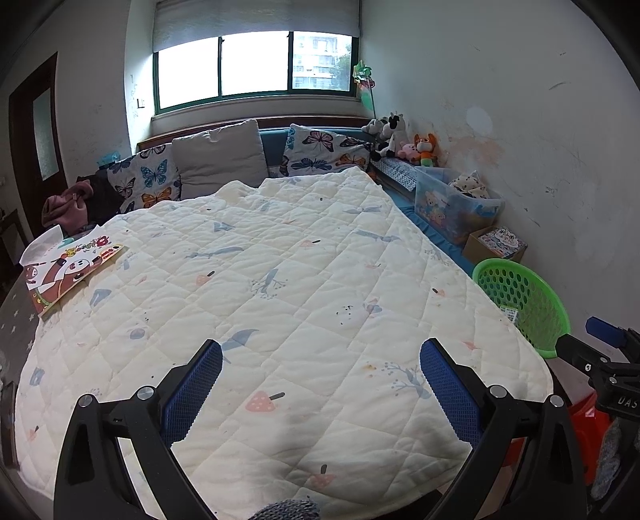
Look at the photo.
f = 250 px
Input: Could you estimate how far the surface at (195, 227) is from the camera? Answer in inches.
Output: 17.9 inches
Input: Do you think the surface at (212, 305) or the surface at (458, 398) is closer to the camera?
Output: The surface at (458, 398)
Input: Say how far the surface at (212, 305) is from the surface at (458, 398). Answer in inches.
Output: 11.6 inches
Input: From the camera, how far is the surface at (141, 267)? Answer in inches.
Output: 14.1 inches
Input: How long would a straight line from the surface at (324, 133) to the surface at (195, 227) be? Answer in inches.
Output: 53.8 inches
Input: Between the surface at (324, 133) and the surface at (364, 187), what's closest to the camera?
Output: The surface at (364, 187)
